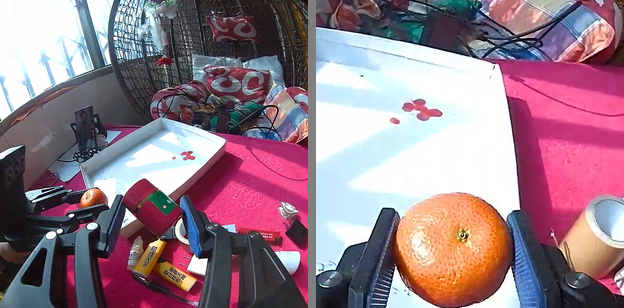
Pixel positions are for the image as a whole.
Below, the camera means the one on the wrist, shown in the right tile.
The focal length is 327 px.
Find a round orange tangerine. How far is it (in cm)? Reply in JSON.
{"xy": [453, 249], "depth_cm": 9.5}
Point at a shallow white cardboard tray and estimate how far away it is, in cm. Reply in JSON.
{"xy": [328, 160], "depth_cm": 25.1}
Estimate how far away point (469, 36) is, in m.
0.62
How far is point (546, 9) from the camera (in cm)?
56.9
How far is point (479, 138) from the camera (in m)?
0.32
